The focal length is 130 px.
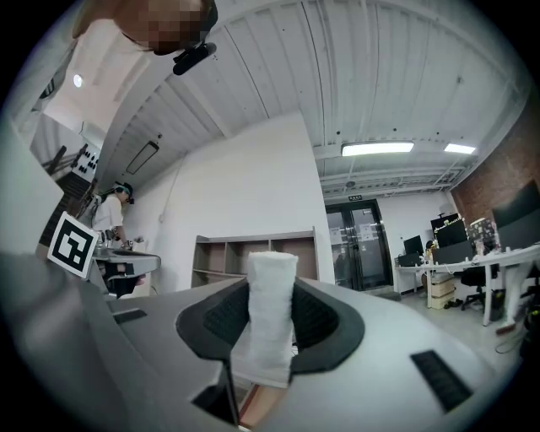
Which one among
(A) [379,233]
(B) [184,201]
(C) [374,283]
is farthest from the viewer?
(A) [379,233]

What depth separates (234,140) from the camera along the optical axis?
1.49 meters

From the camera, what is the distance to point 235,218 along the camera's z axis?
1022mm

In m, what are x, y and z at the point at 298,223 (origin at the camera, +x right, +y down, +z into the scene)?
(0.179, 0.056, 0.845)

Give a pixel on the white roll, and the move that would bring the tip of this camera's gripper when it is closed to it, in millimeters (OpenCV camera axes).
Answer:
[272, 314], offset (7, 30, -16)

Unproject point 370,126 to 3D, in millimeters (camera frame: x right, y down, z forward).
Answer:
(1531, -1358, 1440)

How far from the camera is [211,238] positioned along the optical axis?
39.98 inches

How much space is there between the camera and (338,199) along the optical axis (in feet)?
10.16

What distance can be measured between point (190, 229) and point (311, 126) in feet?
6.73

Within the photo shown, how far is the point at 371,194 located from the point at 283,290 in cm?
386.4

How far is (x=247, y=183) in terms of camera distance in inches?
44.13

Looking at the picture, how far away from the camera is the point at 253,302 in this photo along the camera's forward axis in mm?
95

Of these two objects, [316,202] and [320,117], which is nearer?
[316,202]

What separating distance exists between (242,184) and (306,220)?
66.6 centimetres

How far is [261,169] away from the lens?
3.723ft

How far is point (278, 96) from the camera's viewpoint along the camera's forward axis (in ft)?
3.99

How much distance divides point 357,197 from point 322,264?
2.67 metres

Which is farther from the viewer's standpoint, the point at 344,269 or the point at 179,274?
the point at 344,269
